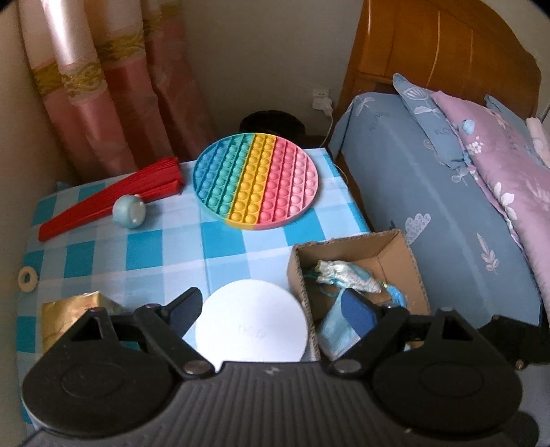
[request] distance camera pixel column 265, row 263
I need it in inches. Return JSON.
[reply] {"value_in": 12.4}
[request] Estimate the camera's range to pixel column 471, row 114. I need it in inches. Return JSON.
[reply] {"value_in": 23.2}
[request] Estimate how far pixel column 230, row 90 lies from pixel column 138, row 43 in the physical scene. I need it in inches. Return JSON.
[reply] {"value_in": 25.1}
